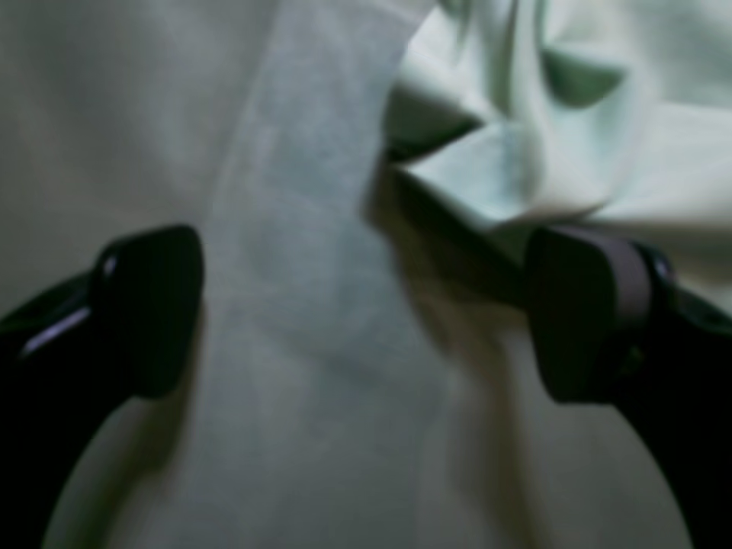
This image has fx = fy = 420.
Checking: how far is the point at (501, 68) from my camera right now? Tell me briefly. Somewhere near 12.7 cm.
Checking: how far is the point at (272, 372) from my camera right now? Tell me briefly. Somewhere near 13.5 cm.
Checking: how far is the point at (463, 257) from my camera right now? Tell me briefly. Somewhere near 14.7 cm.
